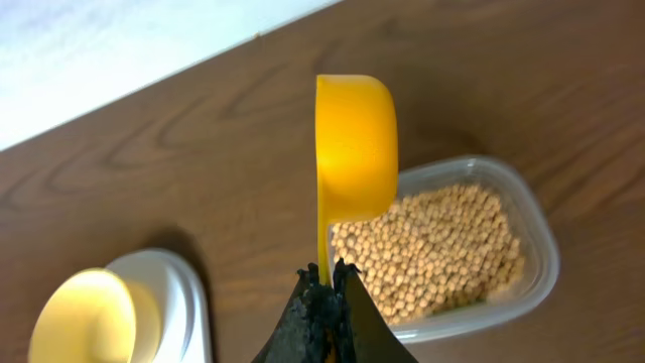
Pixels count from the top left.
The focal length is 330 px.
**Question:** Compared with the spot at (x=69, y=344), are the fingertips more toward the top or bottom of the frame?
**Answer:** top

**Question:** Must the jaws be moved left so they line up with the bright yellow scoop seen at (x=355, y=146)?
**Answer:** no

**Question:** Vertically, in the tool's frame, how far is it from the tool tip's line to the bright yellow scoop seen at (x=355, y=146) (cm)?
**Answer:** up by 4

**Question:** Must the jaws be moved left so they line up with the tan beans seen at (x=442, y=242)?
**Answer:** no

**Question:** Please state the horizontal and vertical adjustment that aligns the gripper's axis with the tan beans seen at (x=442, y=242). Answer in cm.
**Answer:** right by 10; down by 9

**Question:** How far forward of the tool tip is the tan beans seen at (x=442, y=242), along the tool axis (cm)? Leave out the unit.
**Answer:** 15

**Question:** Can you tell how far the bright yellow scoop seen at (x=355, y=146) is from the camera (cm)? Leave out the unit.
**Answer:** 10

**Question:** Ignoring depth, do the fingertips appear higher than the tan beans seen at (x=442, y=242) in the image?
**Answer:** no

